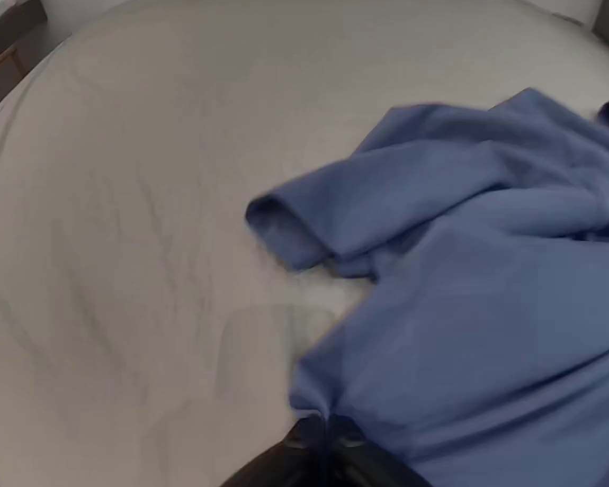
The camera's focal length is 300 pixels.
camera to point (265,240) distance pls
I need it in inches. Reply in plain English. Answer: The z-distance from the camera to point (265,240) is 6.4 inches.
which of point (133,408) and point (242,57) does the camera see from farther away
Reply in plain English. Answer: Looking at point (133,408) and point (242,57), the one further back is point (242,57).
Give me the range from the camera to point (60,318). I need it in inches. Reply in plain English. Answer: Point (60,318) is at a depth of 6.0 inches.
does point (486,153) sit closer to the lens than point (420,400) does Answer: Nope
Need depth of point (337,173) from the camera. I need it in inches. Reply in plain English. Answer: By my estimate, point (337,173) is 6.2 inches from the camera.
